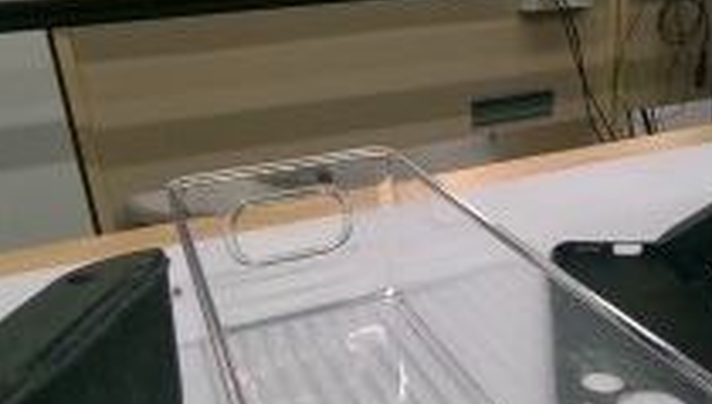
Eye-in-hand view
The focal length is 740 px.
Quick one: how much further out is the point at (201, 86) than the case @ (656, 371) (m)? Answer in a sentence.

Behind the case @ (656, 371), at a greater camera distance, sits the point at (201, 86), by 1.28 m.

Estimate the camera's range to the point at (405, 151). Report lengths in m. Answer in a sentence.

The camera depth at the point at (405, 151) is 1.62 m.

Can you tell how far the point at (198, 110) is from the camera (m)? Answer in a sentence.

From the viewpoint of this photo, the point at (198, 110) is 1.46 m away.

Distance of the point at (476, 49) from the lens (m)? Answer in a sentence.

The camera is separated from the point at (476, 49) by 1.58 m.

